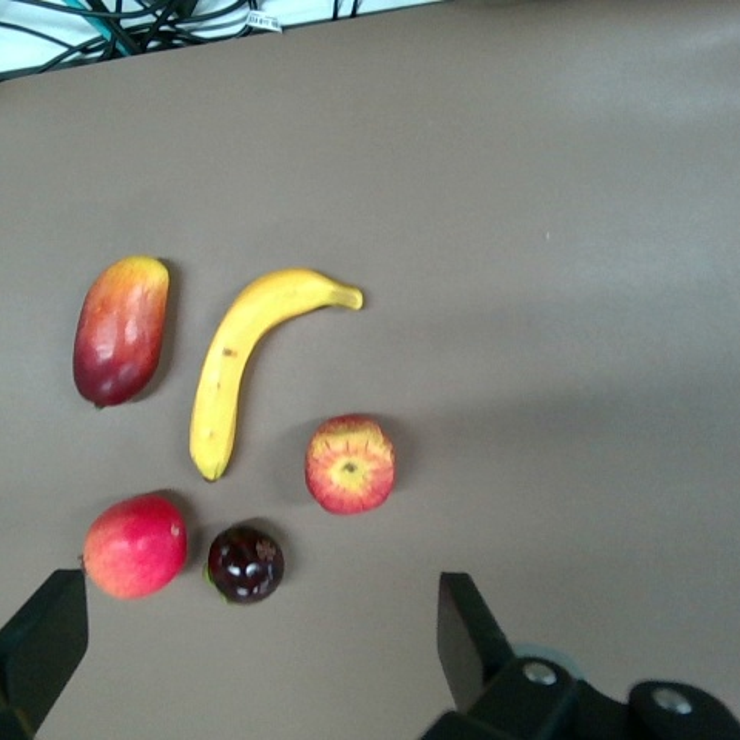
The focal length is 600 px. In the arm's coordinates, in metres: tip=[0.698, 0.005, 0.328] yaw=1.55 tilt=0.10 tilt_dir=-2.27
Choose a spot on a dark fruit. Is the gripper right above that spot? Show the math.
Dark fruit: pixel (244, 566)
Where the gripper would land: (314, 451)
Error right in the picture ≈ -0.055 m
Error up in the picture ≈ -0.088 m
Picture right, in the arm's axes = (cos(yaw), sin(yaw)) = (cos(1.55), sin(1.55)) = (0.021, 1.000)
Picture up, in the arm's axes = (-sin(yaw), cos(yaw)) = (-1.000, 0.021)
Move = error right × picture right + error up × picture up = -0.055 × (0.021, 1.000) + (-0.088) × (-1.000, 0.021) = (0.087, -0.057) m
Goal = tip + move = (0.698, 0.005) + (0.087, -0.057) = (0.785, -0.052) m
Length of the move = √(0.087² + (-0.057)²) = 0.104 m
Lined up (within 0.02 m)? 0.104 ≥ 0.02, so no
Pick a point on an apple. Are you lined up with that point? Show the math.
Apple: pixel (350, 454)
Where the gripper would land: (314, 451)
Error right in the picture ≈ 0.026 m
Error up in the picture ≈ -0.001 m
Picture right, in the arm's axes = (cos(yaw), sin(yaw)) = (cos(1.55), sin(1.55)) = (0.021, 1.000)
Picture up, in the arm's axes = (-sin(yaw), cos(yaw)) = (-1.000, 0.021)
Move = error right × picture right + error up × picture up = 0.026 × (0.021, 1.000) + (-0.001) × (-1.000, 0.021) = (0.002, 0.026) m
Goal = tip + move = (0.698, 0.005) + (0.002, 0.026) = (0.700, 0.031) m
Length of the move = √(0.002² + 0.026²) = 0.026 m
Lined up (within 0.02 m)? 0.026 ≥ 0.02, so no
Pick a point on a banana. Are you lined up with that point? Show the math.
Banana: pixel (279, 296)
Where the gripper would land: (314, 451)
Error right in the picture ≈ -0.025 m
Error up in the picture ≈ 0.114 m
Picture right, in the arm's axes = (cos(yaw), sin(yaw)) = (cos(1.55), sin(1.55)) = (0.021, 1.000)
Picture up, in the arm's axes = (-sin(yaw), cos(yaw)) = (-1.000, 0.021)
Move = error right × picture right + error up × picture up = -0.025 × (0.021, 1.000) + 0.114 × (-1.000, 0.021) = (-0.115, -0.023) m
Goal = tip + move = (0.698, 0.005) + (-0.115, -0.023) = (0.583, -0.018) m
Length of the move = √((-0.115)² + (-0.023)²) = 0.117 m
Lined up (within 0.02 m)? 0.117 ≥ 0.02, so no
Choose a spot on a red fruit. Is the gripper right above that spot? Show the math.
Red fruit: pixel (134, 551)
Where the gripper would land: (314, 451)
Error right in the picture ≈ -0.135 m
Error up in the picture ≈ -0.073 m
Picture right, in the arm's axes = (cos(yaw), sin(yaw)) = (cos(1.55), sin(1.55)) = (0.021, 1.000)
Picture up, in the arm's axes = (-sin(yaw), cos(yaw)) = (-1.000, 0.021)
Move = error right × picture right + error up × picture up = -0.135 × (0.021, 1.000) + (-0.073) × (-1.000, 0.021) = (0.070, -0.137) m
Goal = tip + move = (0.698, 0.005) + (0.070, -0.137) = (0.768, -0.132) m
Length of the move = √(0.070² + (-0.137)²) = 0.154 m
Lined up (within 0.02 m)? 0.154 ≥ 0.02, so no
